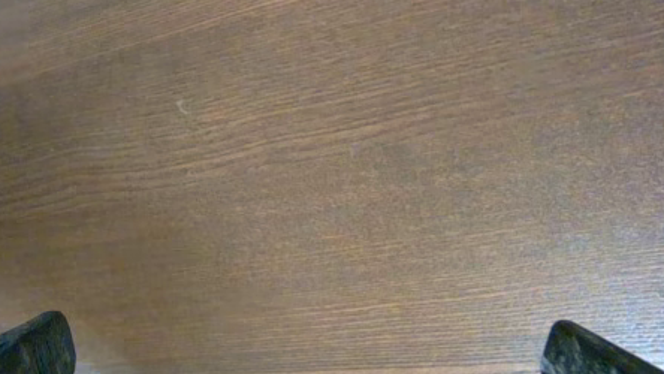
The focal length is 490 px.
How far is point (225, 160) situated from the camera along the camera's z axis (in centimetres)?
32.7

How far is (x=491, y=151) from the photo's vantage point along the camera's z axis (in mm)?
293

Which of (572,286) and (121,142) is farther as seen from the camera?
(121,142)

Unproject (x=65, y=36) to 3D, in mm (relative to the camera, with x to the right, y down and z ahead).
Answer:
(-201, -113, 351)

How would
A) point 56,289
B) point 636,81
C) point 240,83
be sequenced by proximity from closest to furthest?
point 636,81, point 240,83, point 56,289

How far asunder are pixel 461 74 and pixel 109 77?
0.805 ft

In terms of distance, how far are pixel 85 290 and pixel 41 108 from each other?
142 mm

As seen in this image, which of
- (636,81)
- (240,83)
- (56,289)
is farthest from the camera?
(56,289)

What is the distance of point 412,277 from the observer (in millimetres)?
304

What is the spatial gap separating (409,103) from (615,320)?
17.1cm

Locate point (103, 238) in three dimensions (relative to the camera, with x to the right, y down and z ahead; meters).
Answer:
(-0.166, 0.038, 0.347)

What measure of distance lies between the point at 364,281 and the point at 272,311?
65 mm

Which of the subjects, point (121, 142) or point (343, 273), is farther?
point (121, 142)

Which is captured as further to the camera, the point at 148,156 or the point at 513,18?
the point at 148,156

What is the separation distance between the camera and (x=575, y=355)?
8.8cm

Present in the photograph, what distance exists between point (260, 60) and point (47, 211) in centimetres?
20.0

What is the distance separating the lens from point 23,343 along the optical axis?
0.253 feet

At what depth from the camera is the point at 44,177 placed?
35.7cm

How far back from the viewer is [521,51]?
288 millimetres

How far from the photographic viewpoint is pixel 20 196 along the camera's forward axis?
14.25 inches

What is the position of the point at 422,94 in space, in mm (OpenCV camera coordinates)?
(55, -57, 300)

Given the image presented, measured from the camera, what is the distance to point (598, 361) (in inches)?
3.21

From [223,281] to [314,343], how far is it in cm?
7.3
